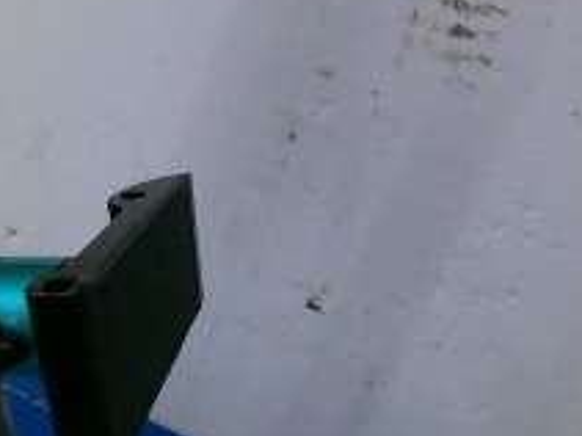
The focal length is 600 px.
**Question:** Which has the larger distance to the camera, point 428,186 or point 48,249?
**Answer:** point 48,249

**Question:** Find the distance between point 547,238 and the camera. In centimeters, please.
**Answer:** 24 centimeters

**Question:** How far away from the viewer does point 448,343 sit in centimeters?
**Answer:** 25 centimeters

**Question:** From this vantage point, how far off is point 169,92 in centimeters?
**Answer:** 28 centimeters

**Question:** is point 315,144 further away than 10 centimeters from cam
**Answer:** yep

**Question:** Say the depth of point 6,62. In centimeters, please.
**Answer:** 31 centimeters

